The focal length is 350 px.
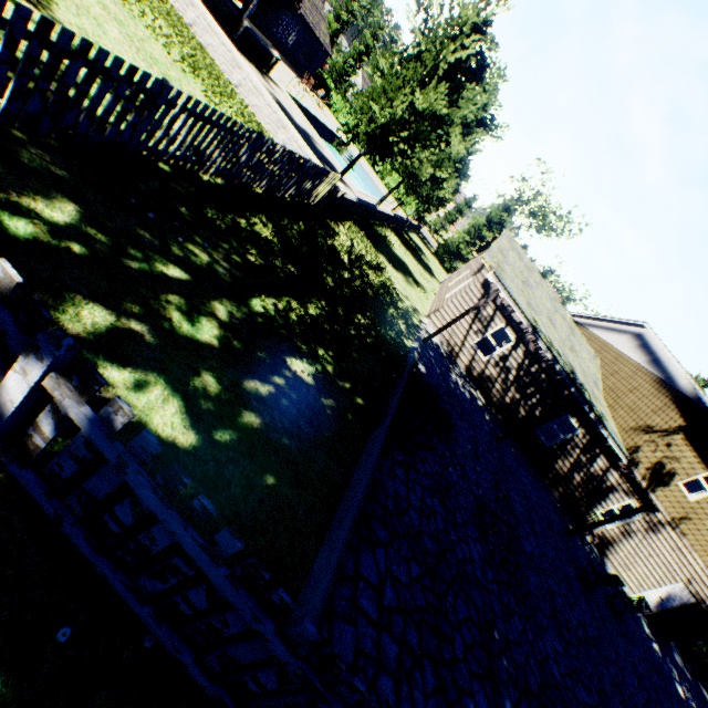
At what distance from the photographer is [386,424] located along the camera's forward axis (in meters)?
6.93

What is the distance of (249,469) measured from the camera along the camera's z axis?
3.88 meters

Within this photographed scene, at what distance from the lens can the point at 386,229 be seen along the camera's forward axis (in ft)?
74.4

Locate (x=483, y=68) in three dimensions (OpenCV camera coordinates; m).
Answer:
(4.35, -9.56, 11.84)

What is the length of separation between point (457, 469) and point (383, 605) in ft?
16.3

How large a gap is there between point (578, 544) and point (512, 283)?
37.6ft

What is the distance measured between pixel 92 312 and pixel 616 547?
73.3ft

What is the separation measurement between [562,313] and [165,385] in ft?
79.7

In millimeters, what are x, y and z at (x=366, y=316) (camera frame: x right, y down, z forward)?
(350, -1021, 9750)

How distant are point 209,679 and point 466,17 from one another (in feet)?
53.7

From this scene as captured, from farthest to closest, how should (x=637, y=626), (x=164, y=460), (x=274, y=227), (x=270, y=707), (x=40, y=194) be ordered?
(x=637, y=626)
(x=274, y=227)
(x=40, y=194)
(x=164, y=460)
(x=270, y=707)

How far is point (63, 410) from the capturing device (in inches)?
77.4

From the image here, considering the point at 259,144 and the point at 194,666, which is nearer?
the point at 194,666

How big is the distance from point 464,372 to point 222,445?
1402cm

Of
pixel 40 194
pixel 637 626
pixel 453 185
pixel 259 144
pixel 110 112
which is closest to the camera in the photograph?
pixel 40 194

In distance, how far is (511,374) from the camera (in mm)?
15828

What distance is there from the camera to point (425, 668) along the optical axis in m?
4.24

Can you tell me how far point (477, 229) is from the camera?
37.6 metres

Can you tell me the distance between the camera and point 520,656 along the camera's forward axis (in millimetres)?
6102

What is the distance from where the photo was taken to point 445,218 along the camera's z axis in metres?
57.1

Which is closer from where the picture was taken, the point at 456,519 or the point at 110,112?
the point at 110,112

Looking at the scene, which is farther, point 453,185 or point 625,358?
point 453,185

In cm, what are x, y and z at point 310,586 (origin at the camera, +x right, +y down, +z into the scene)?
(-45, 237, 361)
